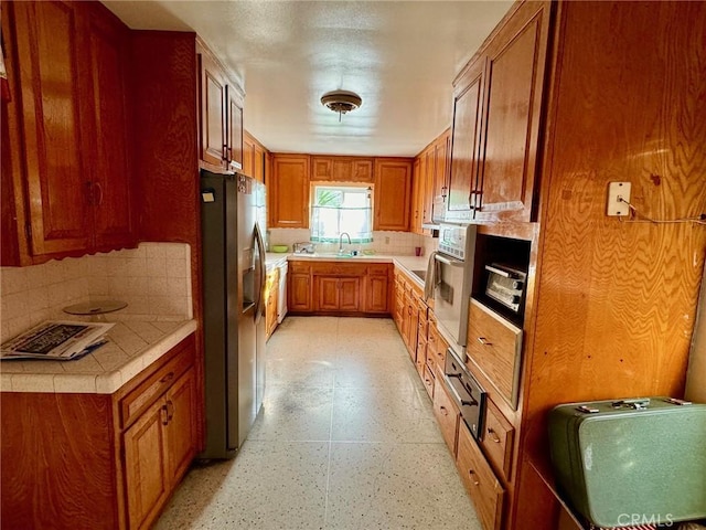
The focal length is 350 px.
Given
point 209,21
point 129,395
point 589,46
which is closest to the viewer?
point 589,46

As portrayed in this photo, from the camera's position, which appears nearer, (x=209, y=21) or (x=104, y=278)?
(x=209, y=21)

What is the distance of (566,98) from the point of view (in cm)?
118

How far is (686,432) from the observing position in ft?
3.96

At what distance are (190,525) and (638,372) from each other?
206cm

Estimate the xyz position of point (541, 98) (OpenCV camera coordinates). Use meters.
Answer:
(0.65, -0.58, 1.21)

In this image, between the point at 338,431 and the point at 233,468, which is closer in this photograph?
the point at 233,468

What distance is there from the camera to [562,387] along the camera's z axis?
51.9 inches

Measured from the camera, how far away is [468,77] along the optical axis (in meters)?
1.94

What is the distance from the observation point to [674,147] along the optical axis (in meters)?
1.22

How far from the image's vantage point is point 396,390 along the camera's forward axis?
9.81 ft

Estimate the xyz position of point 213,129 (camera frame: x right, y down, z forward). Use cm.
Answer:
(-83, -81, 208)

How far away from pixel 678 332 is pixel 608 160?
2.36 ft

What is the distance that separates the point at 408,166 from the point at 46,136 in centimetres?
427

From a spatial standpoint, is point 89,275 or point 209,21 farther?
point 89,275

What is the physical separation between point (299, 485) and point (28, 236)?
170 centimetres

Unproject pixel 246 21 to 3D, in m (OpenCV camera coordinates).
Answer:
(-0.50, -1.14, 1.64)

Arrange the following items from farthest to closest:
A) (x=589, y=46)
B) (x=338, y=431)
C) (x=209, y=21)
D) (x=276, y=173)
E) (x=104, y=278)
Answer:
1. (x=276, y=173)
2. (x=338, y=431)
3. (x=104, y=278)
4. (x=209, y=21)
5. (x=589, y=46)

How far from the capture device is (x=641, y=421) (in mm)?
1191

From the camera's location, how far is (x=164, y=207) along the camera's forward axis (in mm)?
1889

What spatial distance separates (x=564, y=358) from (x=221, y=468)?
6.26ft

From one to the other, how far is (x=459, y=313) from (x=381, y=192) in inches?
134

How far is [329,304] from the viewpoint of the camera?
4922 mm
